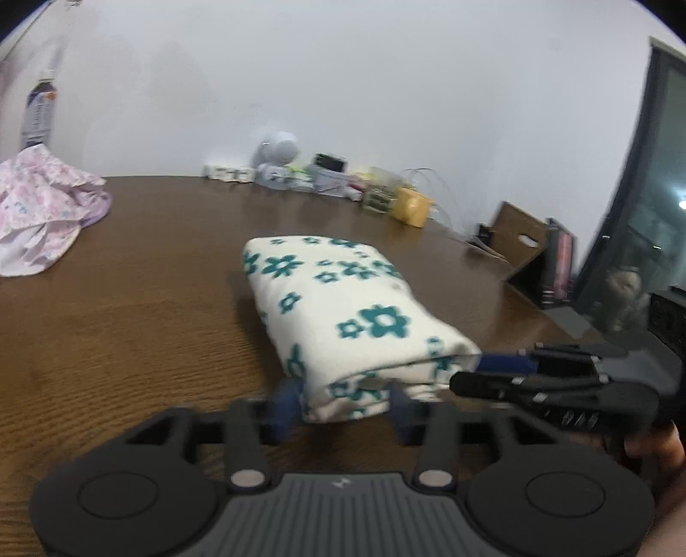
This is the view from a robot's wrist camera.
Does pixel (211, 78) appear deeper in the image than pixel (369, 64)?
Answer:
No
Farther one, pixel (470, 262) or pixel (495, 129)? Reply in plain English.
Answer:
Between pixel (470, 262) and pixel (495, 129), the greater distance from the camera belongs to pixel (495, 129).
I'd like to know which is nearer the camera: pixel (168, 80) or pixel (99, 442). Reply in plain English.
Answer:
Comparing pixel (168, 80) with pixel (99, 442), the nearer to the camera is pixel (99, 442).
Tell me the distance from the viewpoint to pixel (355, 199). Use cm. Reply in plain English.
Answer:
Pixel (355, 199) is at a depth of 80.0 cm.
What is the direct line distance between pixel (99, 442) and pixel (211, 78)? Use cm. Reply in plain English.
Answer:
Between pixel (99, 442) and pixel (211, 78), the distance is 66.2 cm.
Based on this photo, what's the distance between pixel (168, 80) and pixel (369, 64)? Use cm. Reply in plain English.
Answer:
Pixel (168, 80) and pixel (369, 64) sit about 51.1 cm from each other.
